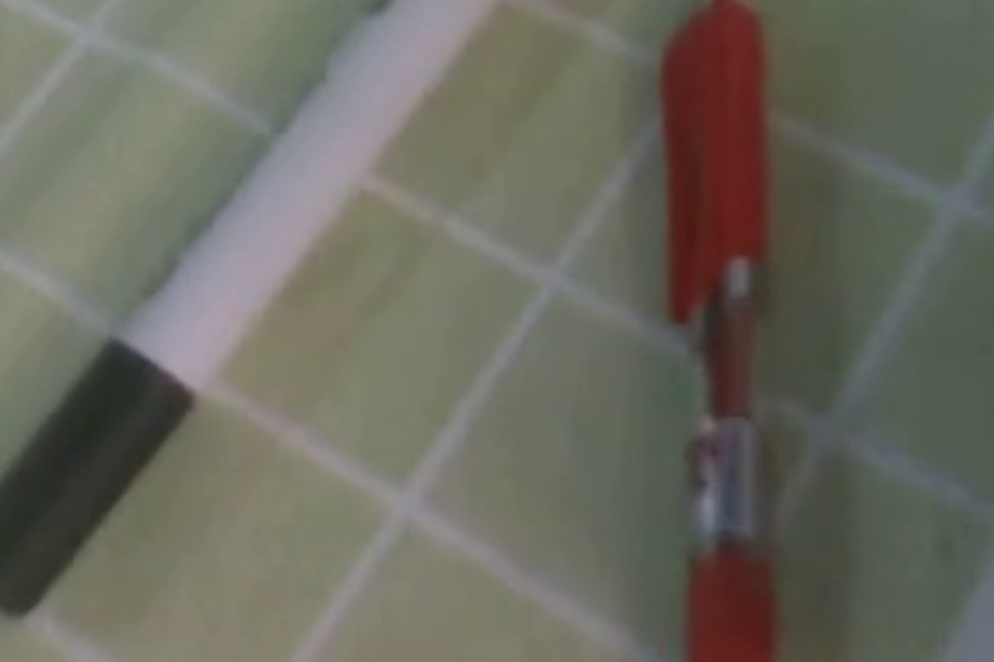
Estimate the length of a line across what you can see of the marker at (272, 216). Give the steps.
Real size ≈ 1.4 cm
Edges: (239, 191), (311, 247)
Size in pixels = √((311 - 239)² + (247 - 191)²) = 91 px
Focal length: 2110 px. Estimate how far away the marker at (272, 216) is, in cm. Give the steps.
Distance = focal length · real size / size in pixels = 2110 · 1.4 / 91 = 32.5 cm
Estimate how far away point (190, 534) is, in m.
0.307
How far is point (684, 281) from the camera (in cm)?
31.5
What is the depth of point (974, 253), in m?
0.312
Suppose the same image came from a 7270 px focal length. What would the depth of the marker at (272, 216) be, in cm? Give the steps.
Distance = focal length · real size / size in pixels = 7270 · 1.4 / 91 = 111.8 cm
